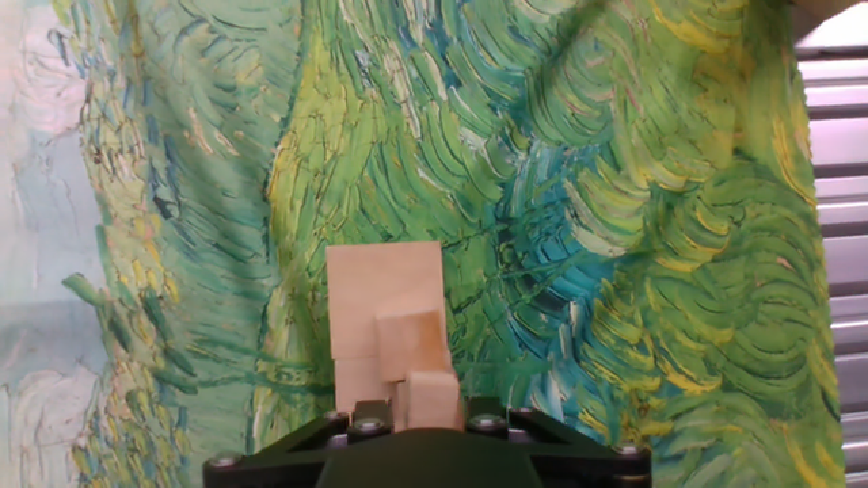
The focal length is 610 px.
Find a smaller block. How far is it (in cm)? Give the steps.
Position in the image: (411, 338)
Edge pixels: (379, 349), (445, 342)
Size in pixels = √((445 − 379)² + (349 − 342)²) = 66 px
Real size ≈ 3.2 cm
Depth = focal length × real size ÷ size in pixels = 610 × 3.2 ÷ 66 = 29.6 cm
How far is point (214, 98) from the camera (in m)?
0.37
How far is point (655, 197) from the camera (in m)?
0.40
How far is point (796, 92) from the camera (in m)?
0.42
